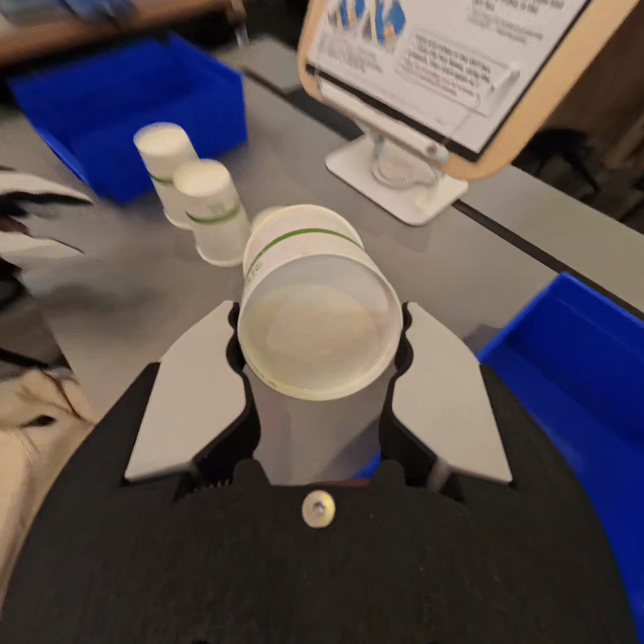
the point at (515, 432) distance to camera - 3 in
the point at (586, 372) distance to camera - 12 in
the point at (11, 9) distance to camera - 21 in
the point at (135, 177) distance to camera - 17 in
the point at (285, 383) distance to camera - 5 in
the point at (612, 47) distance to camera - 39 in
